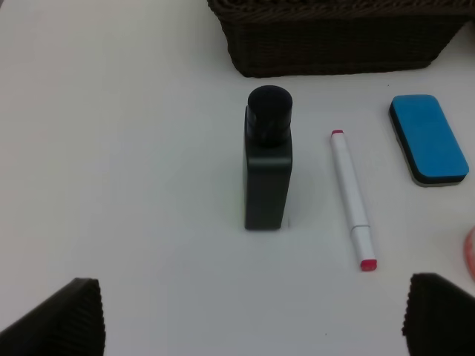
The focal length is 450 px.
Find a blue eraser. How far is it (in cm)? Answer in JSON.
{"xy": [428, 138], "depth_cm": 46.1}
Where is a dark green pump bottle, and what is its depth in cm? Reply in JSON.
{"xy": [267, 167], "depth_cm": 33.2}
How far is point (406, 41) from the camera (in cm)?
49.1
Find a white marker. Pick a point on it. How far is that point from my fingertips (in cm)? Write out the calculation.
Where the fingertips would meet: at (254, 289), depth ≈ 12.4 cm
White marker: at (352, 199), depth ≈ 42.1 cm
Ahead = object depth - fingertip depth = 42.1 - 12.4 = 29.7 cm
Right of the fingertips ≈ 10.0 cm
Down from the fingertips ≈ -1.2 cm
Straight-line distance = sqrt(ahead^2 + right^2 + down^2) = sqrt(29.7^2 + 10.0^2 + (-1.2)^2) = 31.4 cm
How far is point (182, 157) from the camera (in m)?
0.461
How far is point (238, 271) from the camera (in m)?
0.390
